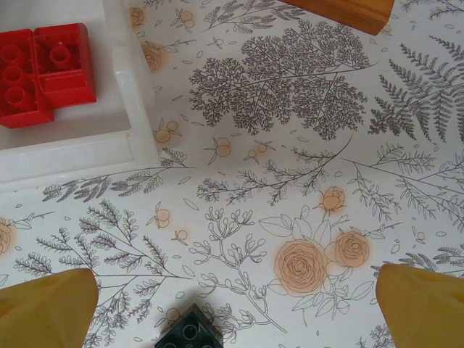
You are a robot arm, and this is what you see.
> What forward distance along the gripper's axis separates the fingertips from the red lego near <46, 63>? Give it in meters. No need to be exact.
0.15 meters
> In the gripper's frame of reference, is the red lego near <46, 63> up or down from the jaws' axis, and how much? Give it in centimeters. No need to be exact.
6 centimeters up
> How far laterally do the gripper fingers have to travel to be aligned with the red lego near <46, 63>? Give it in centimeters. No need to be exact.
13 centimeters to the left
